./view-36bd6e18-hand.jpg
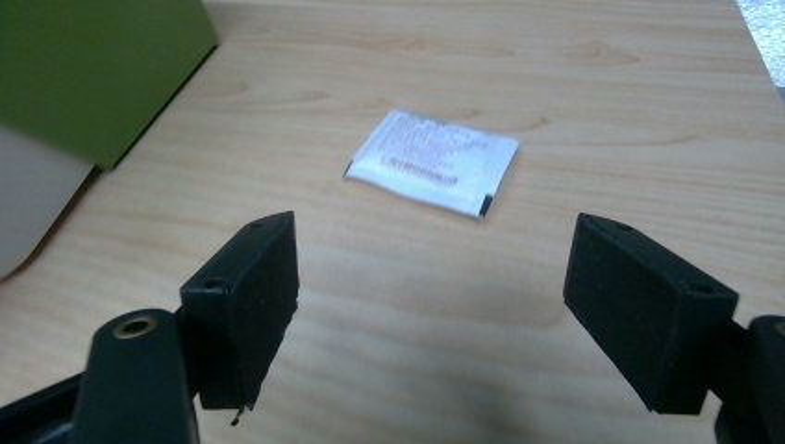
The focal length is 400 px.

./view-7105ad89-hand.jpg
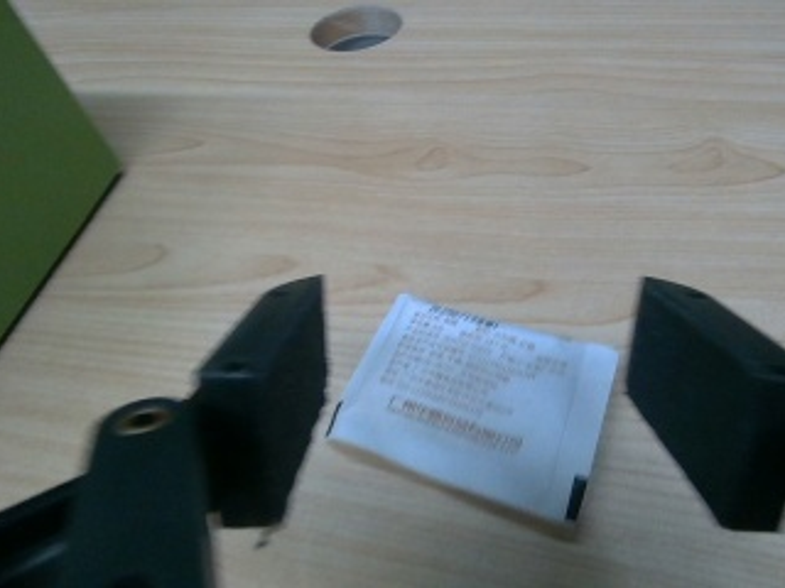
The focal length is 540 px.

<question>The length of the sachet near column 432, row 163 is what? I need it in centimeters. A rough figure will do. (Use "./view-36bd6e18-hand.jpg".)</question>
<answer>6 cm.</answer>
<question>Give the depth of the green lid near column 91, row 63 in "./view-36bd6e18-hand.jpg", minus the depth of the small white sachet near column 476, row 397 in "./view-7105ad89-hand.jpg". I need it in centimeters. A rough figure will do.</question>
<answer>4 cm.</answer>
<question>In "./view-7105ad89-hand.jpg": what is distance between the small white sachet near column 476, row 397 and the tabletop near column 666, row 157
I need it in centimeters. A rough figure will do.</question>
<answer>12 cm.</answer>
